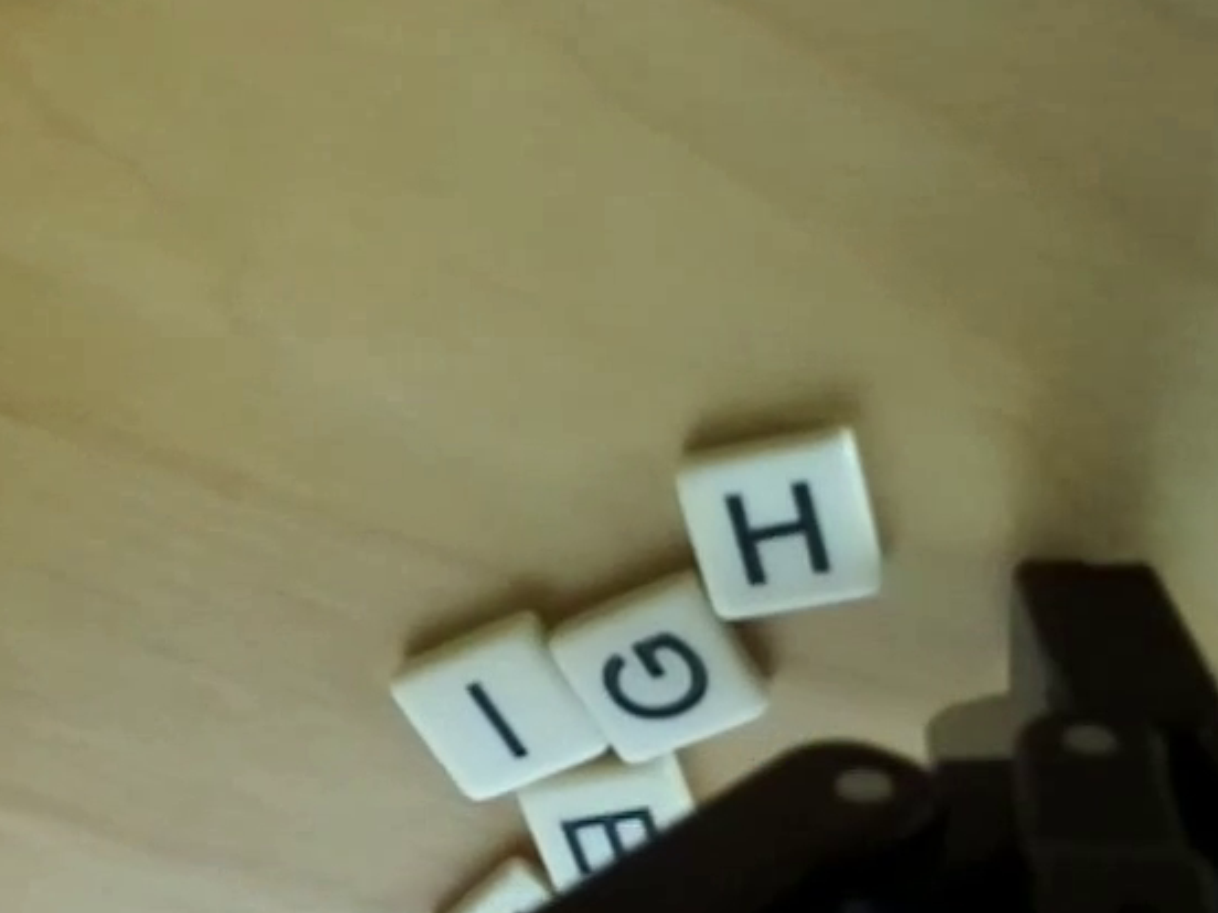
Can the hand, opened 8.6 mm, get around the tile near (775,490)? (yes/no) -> no
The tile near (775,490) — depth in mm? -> 165 mm
